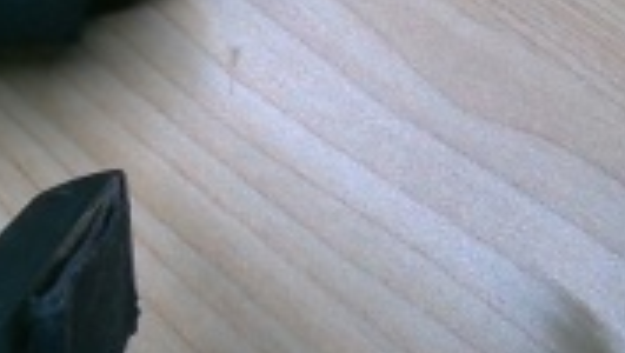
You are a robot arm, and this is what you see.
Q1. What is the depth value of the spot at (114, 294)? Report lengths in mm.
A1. 88 mm.

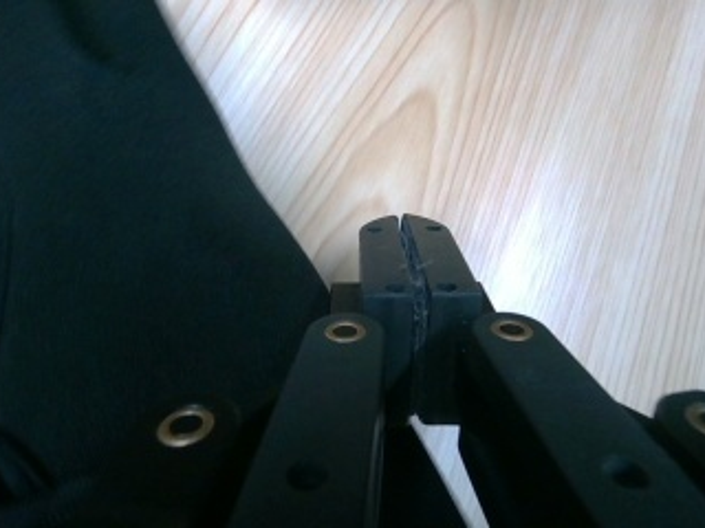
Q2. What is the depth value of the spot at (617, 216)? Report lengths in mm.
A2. 130 mm.

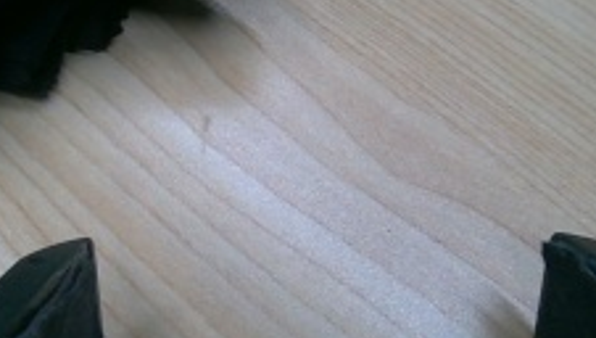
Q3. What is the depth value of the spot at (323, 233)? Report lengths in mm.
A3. 115 mm.

